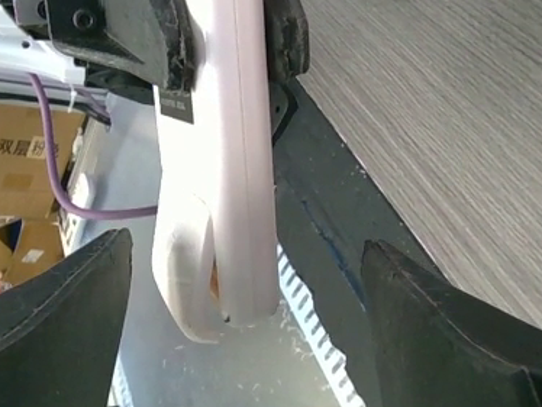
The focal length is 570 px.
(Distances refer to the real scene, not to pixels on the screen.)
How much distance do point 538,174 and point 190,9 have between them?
0.226 m

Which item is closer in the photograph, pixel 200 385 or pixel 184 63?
pixel 184 63

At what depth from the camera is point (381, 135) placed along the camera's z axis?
374 millimetres

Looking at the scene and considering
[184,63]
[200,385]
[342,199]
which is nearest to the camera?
[184,63]

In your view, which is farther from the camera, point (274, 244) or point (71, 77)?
point (71, 77)

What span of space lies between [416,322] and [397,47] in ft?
0.977

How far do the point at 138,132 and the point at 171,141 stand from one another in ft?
1.925

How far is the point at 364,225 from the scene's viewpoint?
15.10 inches

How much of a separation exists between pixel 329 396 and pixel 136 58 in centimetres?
32.2

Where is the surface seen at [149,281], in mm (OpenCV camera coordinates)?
(-143, 92, 671)

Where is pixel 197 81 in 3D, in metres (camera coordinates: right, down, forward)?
(-0.016, -0.027, 0.122)

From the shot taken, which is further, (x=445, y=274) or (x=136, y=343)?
(x=136, y=343)

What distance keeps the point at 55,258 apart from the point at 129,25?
274.9 centimetres

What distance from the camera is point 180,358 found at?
1.958ft

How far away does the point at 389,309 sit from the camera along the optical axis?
0.116 metres

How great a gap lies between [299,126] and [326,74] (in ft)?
0.156

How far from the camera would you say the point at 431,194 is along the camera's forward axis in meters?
0.339

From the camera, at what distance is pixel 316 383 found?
16.42 inches

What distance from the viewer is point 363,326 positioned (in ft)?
1.250

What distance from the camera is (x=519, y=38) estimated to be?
0.294 metres

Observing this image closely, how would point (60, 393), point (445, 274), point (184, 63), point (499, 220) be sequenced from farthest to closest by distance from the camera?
point (445, 274) > point (499, 220) > point (184, 63) > point (60, 393)

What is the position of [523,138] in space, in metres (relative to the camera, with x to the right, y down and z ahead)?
(0.129, -0.034, 0.291)

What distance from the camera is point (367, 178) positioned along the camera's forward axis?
1.255 feet
